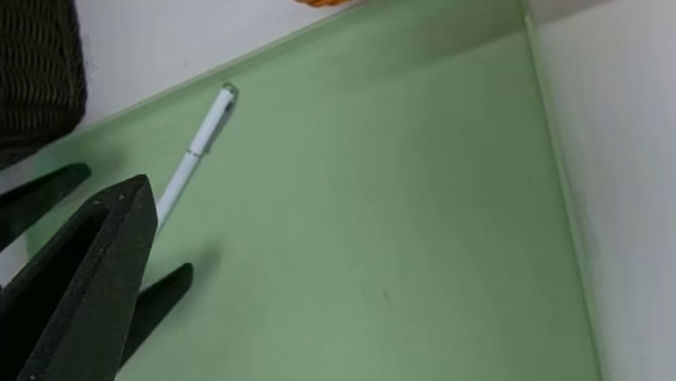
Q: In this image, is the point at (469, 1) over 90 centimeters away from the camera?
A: No
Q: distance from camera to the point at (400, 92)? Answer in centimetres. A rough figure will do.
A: 41
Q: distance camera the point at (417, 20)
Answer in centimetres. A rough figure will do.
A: 41
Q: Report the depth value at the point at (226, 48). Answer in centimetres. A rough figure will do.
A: 49
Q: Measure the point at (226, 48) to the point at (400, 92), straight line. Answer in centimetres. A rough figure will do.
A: 13
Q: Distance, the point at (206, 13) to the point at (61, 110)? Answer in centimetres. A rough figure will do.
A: 12
